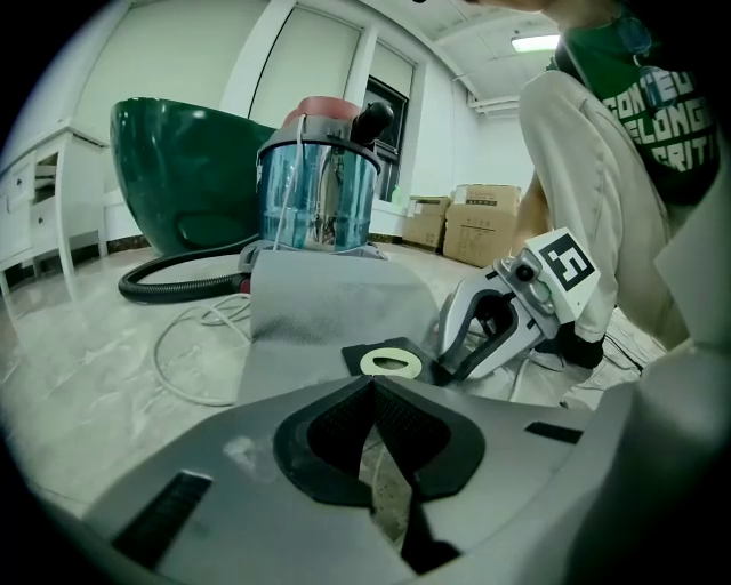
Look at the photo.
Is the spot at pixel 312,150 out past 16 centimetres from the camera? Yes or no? Yes
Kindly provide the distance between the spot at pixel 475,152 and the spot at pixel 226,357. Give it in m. The straight-line distance between the spot at pixel 475,152 and the spot at pixel 226,357 is 3.663 metres.
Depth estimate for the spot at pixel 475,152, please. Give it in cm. The spot at pixel 475,152 sits 211.7 centimetres from the camera.
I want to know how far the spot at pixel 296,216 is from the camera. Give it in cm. The spot at pixel 296,216 is at a depth of 31.7 centimetres.
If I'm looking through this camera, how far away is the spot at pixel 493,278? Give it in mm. Relative to the camera, the spot at pixel 493,278 sits at a depth of 163 millimetres.
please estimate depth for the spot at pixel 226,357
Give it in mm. The depth of the spot at pixel 226,357 is 168 millimetres.
